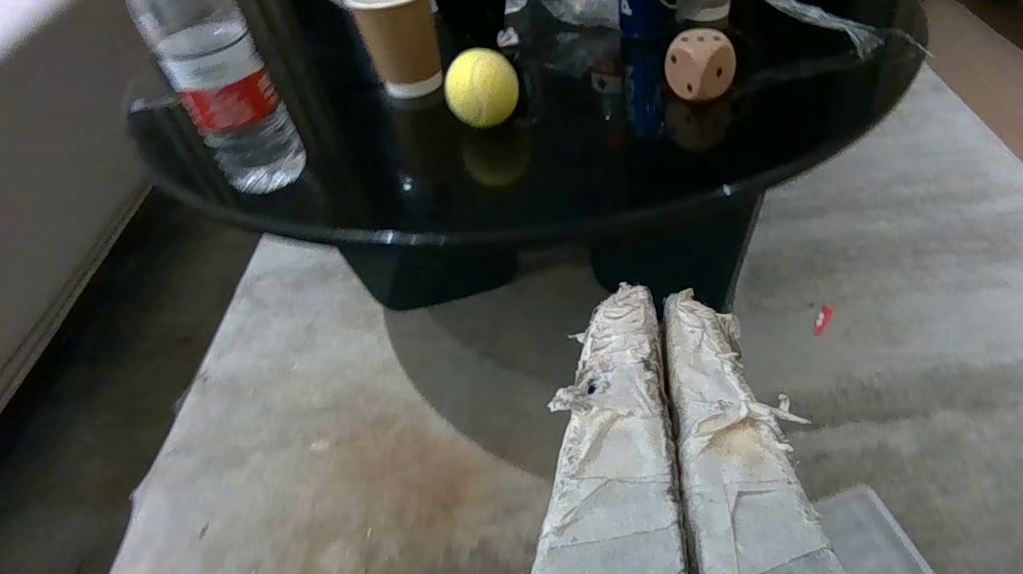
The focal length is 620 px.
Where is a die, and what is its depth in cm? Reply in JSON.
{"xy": [702, 49], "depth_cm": 57.1}
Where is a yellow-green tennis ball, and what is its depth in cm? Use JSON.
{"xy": [483, 83], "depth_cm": 55.2}
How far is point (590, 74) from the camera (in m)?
0.65
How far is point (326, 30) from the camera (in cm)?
79.9
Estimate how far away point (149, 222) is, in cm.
128.6
